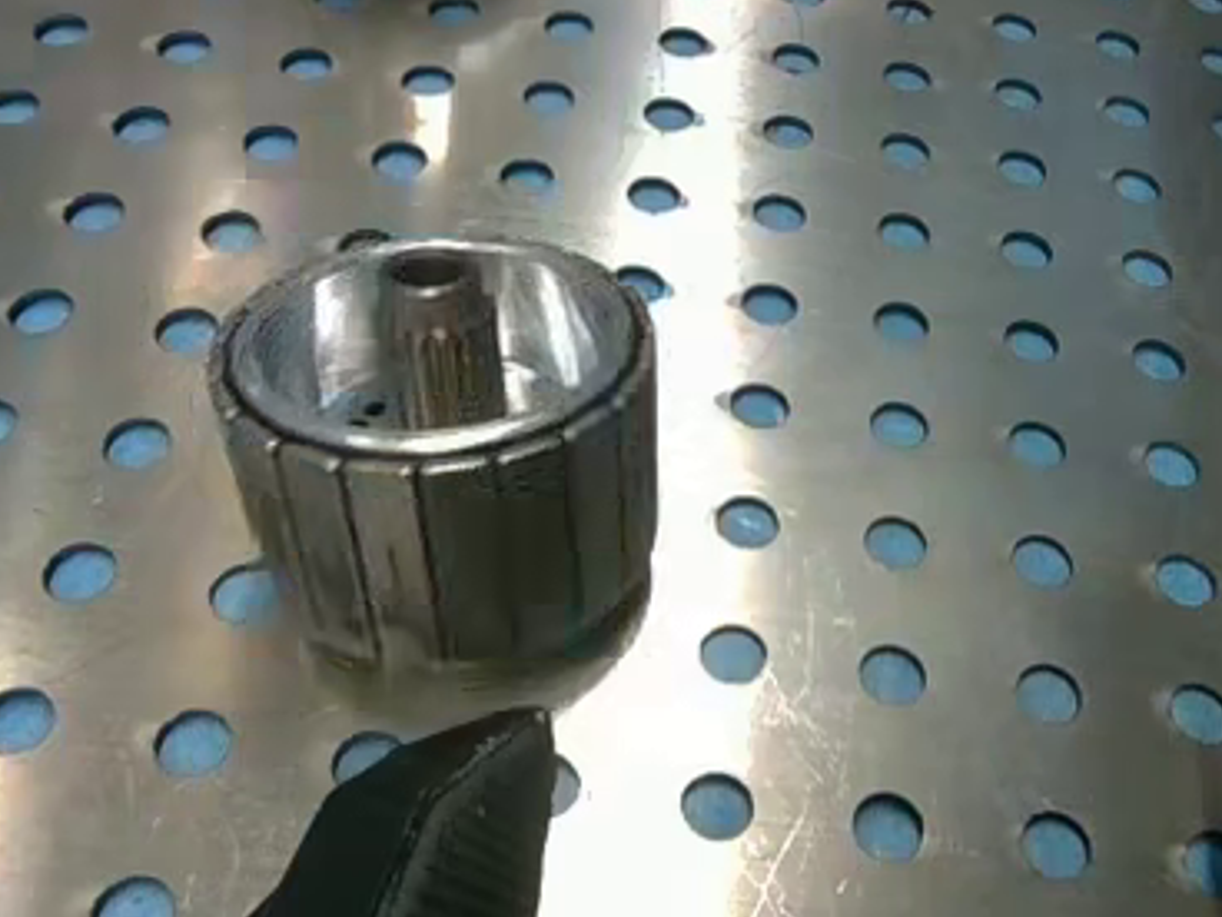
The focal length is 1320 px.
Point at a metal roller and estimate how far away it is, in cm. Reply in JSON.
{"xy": [373, 493], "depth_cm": 12.3}
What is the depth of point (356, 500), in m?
0.124
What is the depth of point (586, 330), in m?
0.138
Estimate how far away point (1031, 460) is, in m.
0.178
